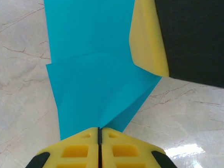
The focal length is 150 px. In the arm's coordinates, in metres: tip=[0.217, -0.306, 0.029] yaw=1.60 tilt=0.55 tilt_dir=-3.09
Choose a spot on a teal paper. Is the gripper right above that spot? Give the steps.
Teal paper: pixel (93, 62)
Spot straight below the gripper: (100, 130)
Offset right in the image ≈ -0.004 m
Offset up in the image ≈ 0.048 m
Image right, in the arm's axes = (cos(yaw), sin(yaw)) = (cos(1.60), sin(1.60)) = (-0.029, 1.000)
Image up, in the arm's axes = (-sin(yaw), cos(yaw)) = (-1.000, -0.029)
Move = offset right × image right + offset up × image up = -0.004 × (-0.029, 1.000) + 0.048 × (-1.000, -0.029) = (-0.048, -0.005) m
Target = tip + move = (0.217, -0.306) + (-0.048, -0.005) = (0.169, -0.311) m
Length of the move = √((-0.048)² + (-0.005)²) = 0.048 m
Lined up (within 0.02 m)? 0.048 ≥ 0.02, so no
